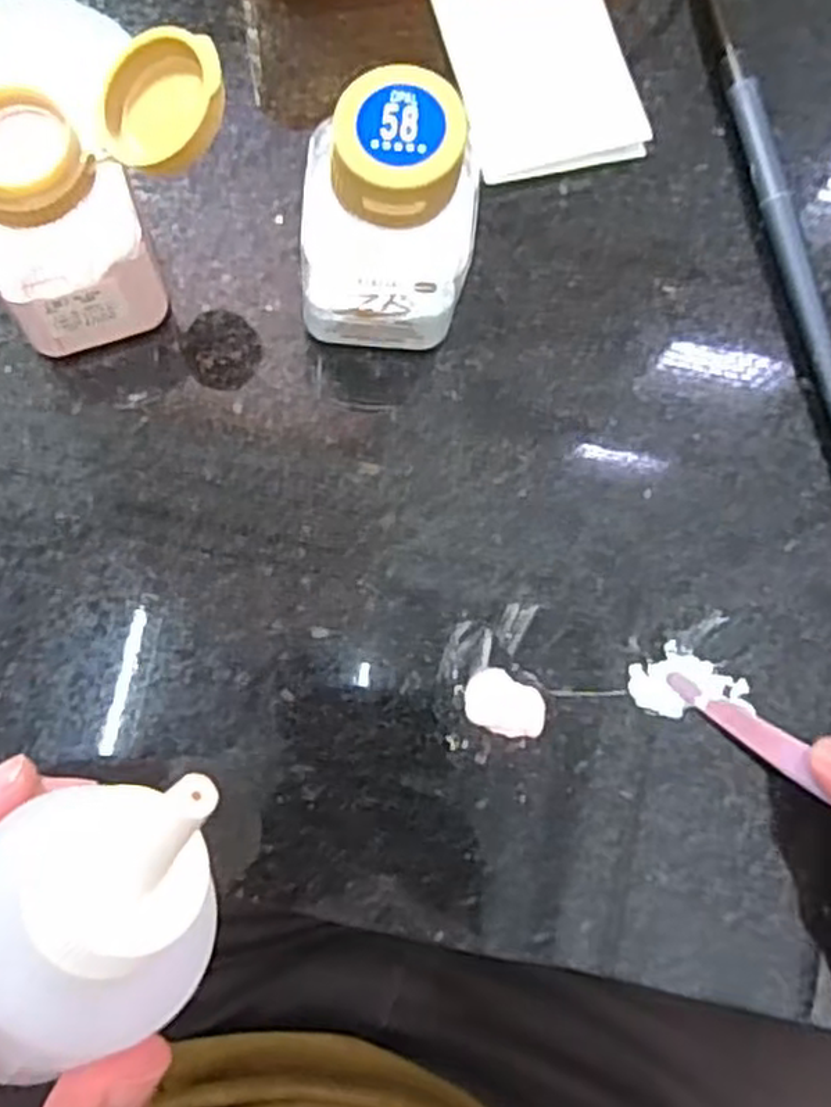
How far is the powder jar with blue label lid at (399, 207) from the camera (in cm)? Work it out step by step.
Edges: (397, 63), (379, 350)
Actual size ≈ 7.2 cm
Size in pixels = √((397 − 379)² + (350 − 63)²) = 288 px
Focal length ≈ 910 px
Depth = focal length × actual size / size in pixels = 910 × 7.2 / 288 = 22.8 cm
